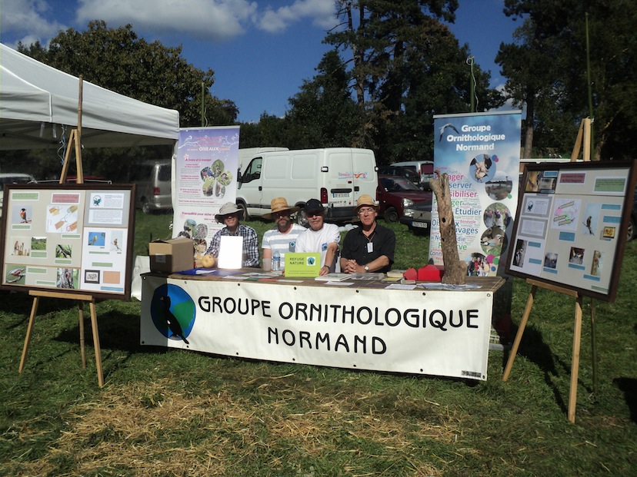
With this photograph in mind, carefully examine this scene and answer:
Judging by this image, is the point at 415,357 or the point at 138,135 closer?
the point at 415,357

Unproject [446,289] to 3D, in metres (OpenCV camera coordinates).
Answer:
(0.96, 0.39, 4.07)

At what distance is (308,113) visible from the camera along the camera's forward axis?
1329 inches

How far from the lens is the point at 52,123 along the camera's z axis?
6012 millimetres

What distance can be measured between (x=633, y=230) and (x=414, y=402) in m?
10.1

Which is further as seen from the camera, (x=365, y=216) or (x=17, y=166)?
(x=17, y=166)

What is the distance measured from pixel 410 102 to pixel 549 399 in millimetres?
31568

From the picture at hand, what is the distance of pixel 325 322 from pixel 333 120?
95.8 feet

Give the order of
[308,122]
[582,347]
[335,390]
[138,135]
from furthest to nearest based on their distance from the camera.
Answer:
1. [308,122]
2. [138,135]
3. [582,347]
4. [335,390]

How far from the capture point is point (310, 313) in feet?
14.5

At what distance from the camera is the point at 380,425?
3607 millimetres

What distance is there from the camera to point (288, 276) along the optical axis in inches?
190

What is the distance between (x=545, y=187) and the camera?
4.07 metres

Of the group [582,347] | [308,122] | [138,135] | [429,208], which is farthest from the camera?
[308,122]

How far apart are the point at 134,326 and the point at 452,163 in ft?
12.9

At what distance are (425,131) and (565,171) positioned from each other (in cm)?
3120

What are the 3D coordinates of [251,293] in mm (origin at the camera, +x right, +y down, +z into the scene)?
(-565, 471, 4605)

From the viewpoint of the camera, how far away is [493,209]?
216 inches

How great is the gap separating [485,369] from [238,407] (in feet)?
5.98

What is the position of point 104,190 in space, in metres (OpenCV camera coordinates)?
(-1.73, -0.39, 4.38)

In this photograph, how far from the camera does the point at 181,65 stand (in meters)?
25.6

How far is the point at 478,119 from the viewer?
216 inches

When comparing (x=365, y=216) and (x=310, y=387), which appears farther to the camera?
(x=365, y=216)
